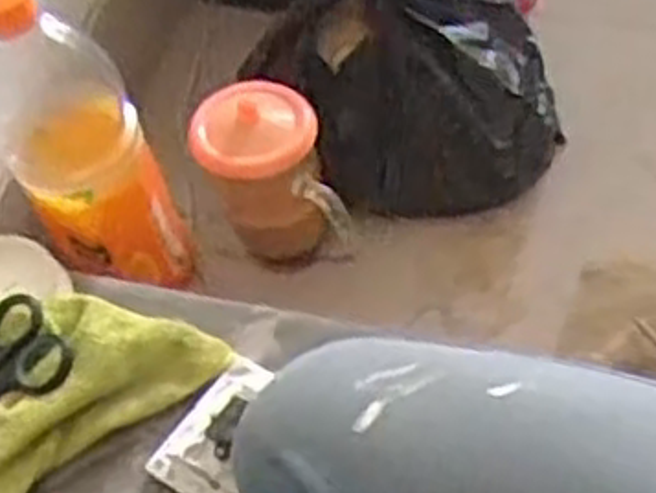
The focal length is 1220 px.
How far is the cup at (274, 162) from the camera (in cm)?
81.9
